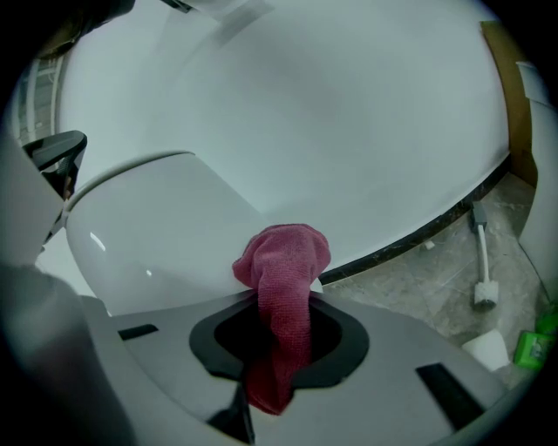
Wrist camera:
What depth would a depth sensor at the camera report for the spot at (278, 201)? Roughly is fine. 33 centimeters.
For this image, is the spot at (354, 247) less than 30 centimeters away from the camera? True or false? False.
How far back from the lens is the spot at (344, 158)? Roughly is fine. 25 centimeters.
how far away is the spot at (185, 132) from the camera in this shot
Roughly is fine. 25 centimeters.
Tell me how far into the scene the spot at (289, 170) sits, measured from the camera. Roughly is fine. 28 centimeters.
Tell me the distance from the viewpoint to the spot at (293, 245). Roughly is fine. 10 centimeters.
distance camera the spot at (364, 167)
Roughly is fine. 25 centimeters.
